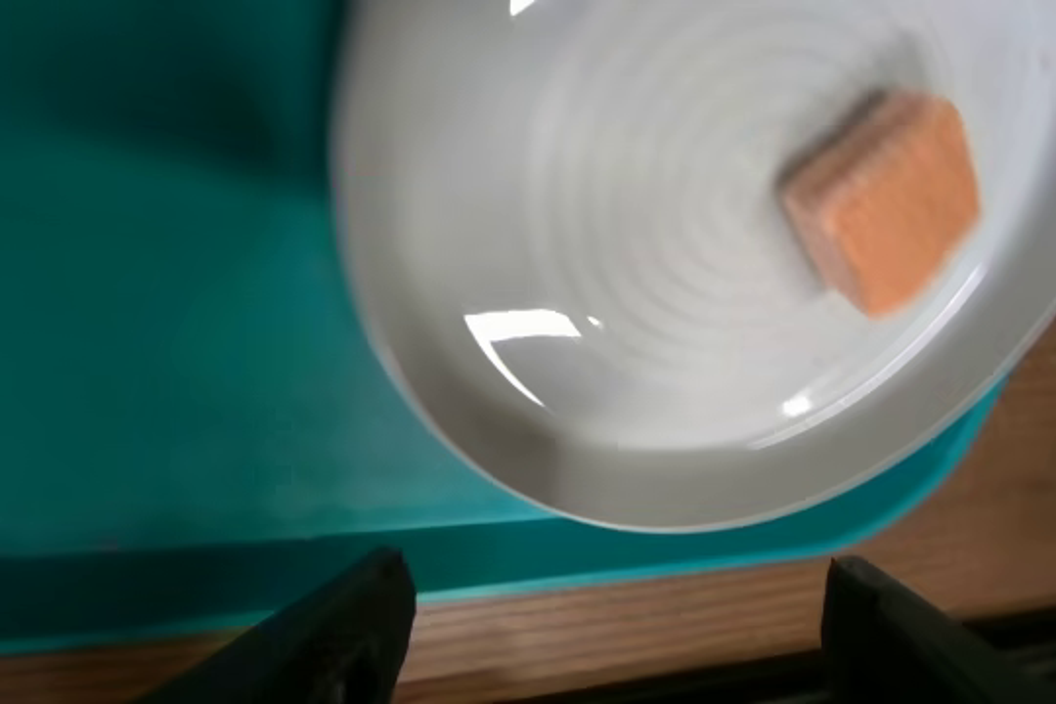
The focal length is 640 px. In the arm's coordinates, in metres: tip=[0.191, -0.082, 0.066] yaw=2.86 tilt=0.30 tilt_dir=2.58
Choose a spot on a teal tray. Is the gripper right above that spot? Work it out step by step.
Teal tray: at (220, 458)
Where the gripper would land: (533, 349)
Gap right in the picture ~ -0.075 m
Gap up in the picture ~ -0.020 m
Picture right, in the arm's axes = (cos(yaw), sin(yaw)) = (cos(2.86), sin(2.86)) = (-0.961, 0.278)
Picture up, in the arm's axes = (-sin(yaw), cos(yaw)) = (-0.278, -0.961)
Move = gap right * picture right + gap up * picture up = -0.075 * (-0.961, 0.278) + (-0.020) * (-0.278, -0.961) = (0.078, -0.002) m
Target = tip + move = (0.191, -0.082) + (0.078, -0.002) = (0.269, -0.084) m
Distance to move = sqrt(0.078**2 + (-0.002)**2) = 0.078 m
Lined up (within 0.02 m)? 0.078 >= 0.02, so no
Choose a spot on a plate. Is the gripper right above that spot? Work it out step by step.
Plate: at (624, 351)
Where the gripper would land: (533, 349)
Gap right in the picture ~ 0.023 m
Gap up in the picture ~ -0.005 m
Picture right, in the arm's axes = (cos(yaw), sin(yaw)) = (cos(2.86), sin(2.86)) = (-0.961, 0.278)
Picture up, in the arm's axes = (-sin(yaw), cos(yaw)) = (-0.278, -0.961)
Move = gap right * picture right + gap up * picture up = 0.023 * (-0.961, 0.278) + (-0.005) * (-0.278, -0.961) = (-0.021, 0.011) m
Target = tip + move = (0.191, -0.082) + (-0.021, 0.011) = (0.170, -0.071) m
Distance to move = sqrt((-0.021)**2 + 0.011**2) = 0.024 m
Lined up (within 0.02 m)? 0.024 >= 0.02, so no
